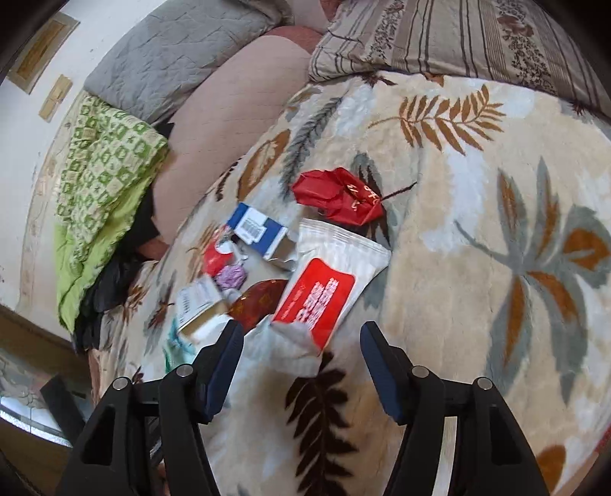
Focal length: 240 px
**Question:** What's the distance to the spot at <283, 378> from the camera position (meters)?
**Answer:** 0.177m

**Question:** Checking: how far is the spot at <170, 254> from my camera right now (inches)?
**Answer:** 18.3in

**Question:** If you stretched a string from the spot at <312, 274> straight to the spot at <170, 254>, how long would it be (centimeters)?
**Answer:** 42.4cm

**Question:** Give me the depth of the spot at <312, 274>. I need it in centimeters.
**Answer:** 16.5cm

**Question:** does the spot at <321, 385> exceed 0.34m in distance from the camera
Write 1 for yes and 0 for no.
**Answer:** 0

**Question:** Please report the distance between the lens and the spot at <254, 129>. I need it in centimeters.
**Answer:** 47.0cm

